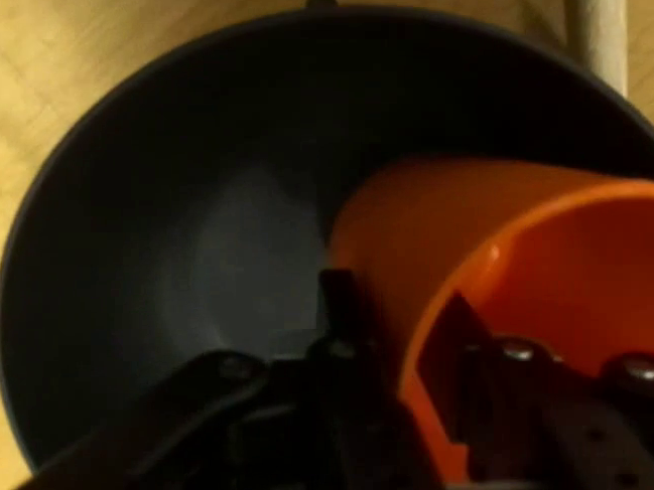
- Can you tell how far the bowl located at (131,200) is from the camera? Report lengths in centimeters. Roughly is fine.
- 20 centimeters.
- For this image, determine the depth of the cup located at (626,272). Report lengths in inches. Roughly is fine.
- 8 inches.
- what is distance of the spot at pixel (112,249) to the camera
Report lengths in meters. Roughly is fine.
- 0.20 meters.
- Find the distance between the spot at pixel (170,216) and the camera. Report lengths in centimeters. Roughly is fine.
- 22 centimeters.
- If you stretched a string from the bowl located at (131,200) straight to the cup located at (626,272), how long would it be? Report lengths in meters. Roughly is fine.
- 0.13 meters.
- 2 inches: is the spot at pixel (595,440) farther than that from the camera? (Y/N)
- Y.
